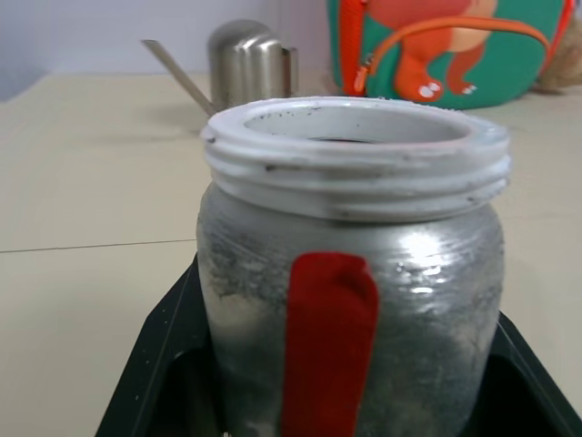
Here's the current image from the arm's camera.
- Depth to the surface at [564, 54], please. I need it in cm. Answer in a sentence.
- The distance between the lens and the surface at [564, 54] is 42.5 cm.
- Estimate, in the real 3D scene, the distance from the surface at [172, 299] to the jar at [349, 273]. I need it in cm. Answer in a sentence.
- As the crow flies, the surface at [172, 299] to the jar at [349, 273] is 3.5 cm.
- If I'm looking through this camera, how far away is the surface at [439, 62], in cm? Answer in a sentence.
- Looking through the camera, the surface at [439, 62] is about 39.7 cm away.
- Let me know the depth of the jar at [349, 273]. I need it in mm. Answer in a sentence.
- In camera coordinates, the jar at [349, 273] has a depth of 59 mm.
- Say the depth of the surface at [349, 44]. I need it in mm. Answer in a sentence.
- Seen from the camera, the surface at [349, 44] lies at a depth of 436 mm.
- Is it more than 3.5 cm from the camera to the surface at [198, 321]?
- yes
